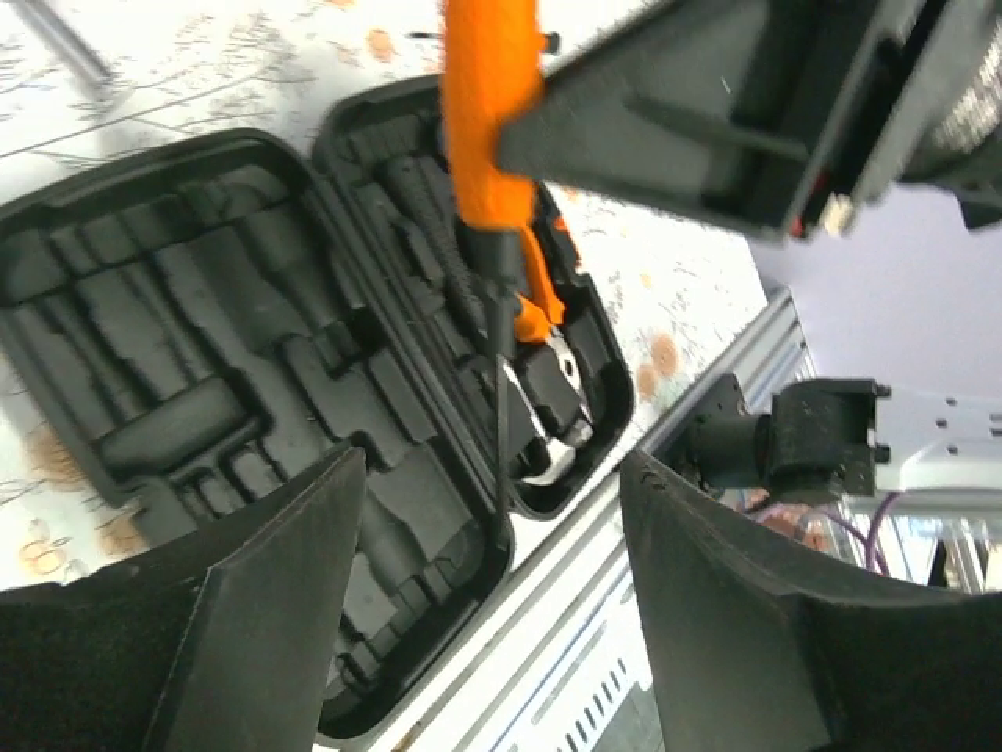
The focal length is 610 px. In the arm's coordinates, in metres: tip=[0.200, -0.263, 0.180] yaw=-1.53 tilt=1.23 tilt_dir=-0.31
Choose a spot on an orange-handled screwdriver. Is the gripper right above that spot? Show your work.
Orange-handled screwdriver: pixel (492, 79)
Going straight down, the gripper lands at: (234, 484)
Gap right in the image ≈ -0.013 m, after correcting for the viewing angle (in raw pixels, the point is right of the landing spot)
Gap up in the image ≈ 0.092 m
Image right, in the arm's axes = (cos(yaw), sin(yaw)) = (cos(-1.53), sin(-1.53)) = (0.041, -0.999)
Image up, in the arm's axes = (-sin(yaw), cos(yaw)) = (0.999, 0.041)
Move = gap right × image right + gap up × image up = -0.013 × (0.041, -0.999) + 0.092 × (0.999, 0.041) = (0.091, 0.017) m
New position = tip + move = (0.200, -0.263) + (0.091, 0.017) = (0.291, -0.246) m
Distance to move = √(0.091² + 0.017²) = 0.093 m
Lined up (within 0.02 m)? 0.093 ≥ 0.02, so no
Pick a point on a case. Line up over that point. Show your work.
Case: pixel (227, 312)
Going straight down, the gripper lands at: (234, 484)
Gap right in the image ≈ -0.017 m
Gap up in the image ≈ 0.070 m
Image right, in the arm's axes = (cos(yaw), sin(yaw)) = (cos(-1.53), sin(-1.53)) = (0.041, -0.999)
Image up, in the arm's axes = (-sin(yaw), cos(yaw)) = (0.999, 0.041)
Move = gap right × image right + gap up × image up = -0.017 × (0.041, -0.999) + 0.070 × (0.999, 0.041) = (0.069, 0.020) m
New position = tip + move = (0.200, -0.263) + (0.069, 0.020) = (0.269, -0.243) m
Distance to move = √(0.069² + 0.020²) = 0.072 m
Lined up before the move (within 0.02 m)? 0.072 ≥ 0.02, so no
